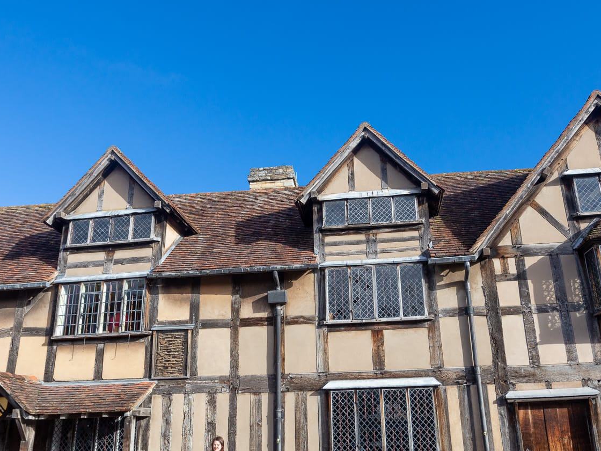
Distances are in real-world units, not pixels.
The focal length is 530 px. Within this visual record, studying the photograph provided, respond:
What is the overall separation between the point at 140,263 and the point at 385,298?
22.1ft

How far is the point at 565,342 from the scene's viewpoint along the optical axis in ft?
40.0

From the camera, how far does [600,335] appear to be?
12088 mm

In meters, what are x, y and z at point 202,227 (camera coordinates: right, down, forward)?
(-3.01, 0.11, 16.42)

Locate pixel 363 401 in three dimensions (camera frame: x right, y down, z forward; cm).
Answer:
(148, 417, 1229)

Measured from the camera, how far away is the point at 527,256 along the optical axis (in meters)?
13.1

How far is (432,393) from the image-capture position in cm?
1213

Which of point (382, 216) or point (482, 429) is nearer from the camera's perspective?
point (482, 429)

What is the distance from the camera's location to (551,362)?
1208cm

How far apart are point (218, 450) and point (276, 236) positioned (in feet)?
21.2

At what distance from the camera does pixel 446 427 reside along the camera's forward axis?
468 inches

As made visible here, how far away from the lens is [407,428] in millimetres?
11929

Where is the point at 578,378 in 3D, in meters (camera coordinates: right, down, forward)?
(6.38, 3.53, 11.82)

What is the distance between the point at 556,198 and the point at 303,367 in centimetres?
778

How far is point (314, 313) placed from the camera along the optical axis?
1345 centimetres

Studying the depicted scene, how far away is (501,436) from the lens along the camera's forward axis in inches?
459

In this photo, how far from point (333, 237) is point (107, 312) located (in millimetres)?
6380

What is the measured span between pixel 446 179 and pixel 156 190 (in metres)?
9.49

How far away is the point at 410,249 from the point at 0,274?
11276 mm

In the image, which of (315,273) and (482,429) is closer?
(482,429)
